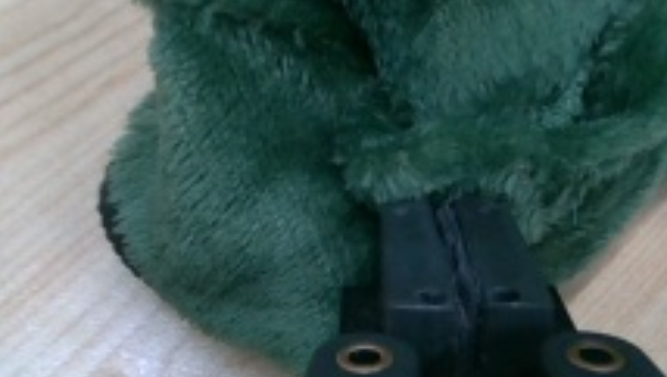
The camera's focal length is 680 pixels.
Distance of the surface at (179, 222) from camera < 200 millimetres?
A: No
B: Yes
B
Work out how far the surface at (35, 288) is from the surface at (17, 123).
A: 35 millimetres
B: 16 millimetres
C: 8 millimetres
D: 4 millimetres
A
Depth to the surface at (272, 241), please.
A: 20 millimetres
B: 93 millimetres
C: 43 millimetres
B
